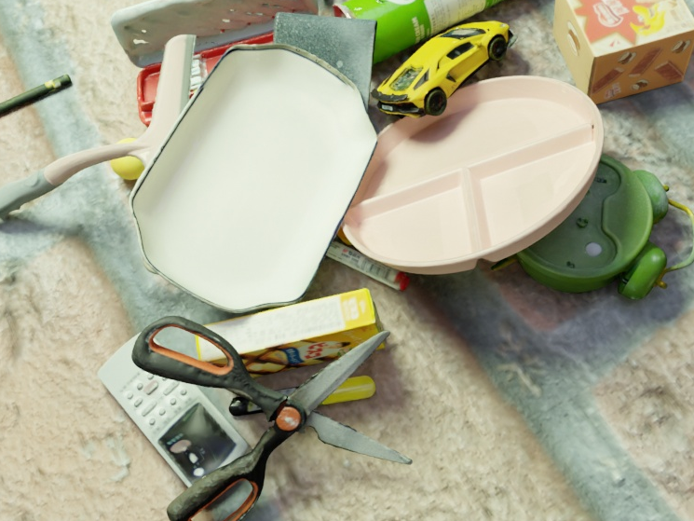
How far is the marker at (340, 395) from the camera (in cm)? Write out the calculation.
Opposite edges: (228, 409), (376, 385)
Real size across the view ≈ 12.2 cm
Size in pixels = √((376 - 228)² + (409 - 385)²) = 150 px
Focal length ≈ 850 px
Depth = focal length · real size / size in pixels = 850 · 12.2 / 150 = 69.1 cm
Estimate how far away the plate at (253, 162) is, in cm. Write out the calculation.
Opposite edges: (326, 62), (190, 294)
Real size across the view ≈ 22.8 cm
Size in pixels = √((326 - 190)² + (294 - 62)²) = 269 px
Depth = focal length · real size / size in pixels = 850 · 22.8 / 269 = 72.0 cm
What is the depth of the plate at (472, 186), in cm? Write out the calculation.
Opposite edges: (349, 242), (599, 113)
Real size across the view ≈ 23.6 cm
Size in pixels = √((599 - 349)² + (242 - 113)²) = 281 px
Depth = focal length · real size / size in pixels = 850 · 23.6 / 281 = 71.4 cm
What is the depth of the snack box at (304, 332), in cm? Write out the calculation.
Opposite edges: (208, 327), (370, 291)
Real size across the view ≈ 13.3 cm
Size in pixels = √((370 - 208)² + (327 - 291)²) = 166 px
Depth = focal length · real size / size in pixels = 850 · 13.3 / 166 = 68.1 cm
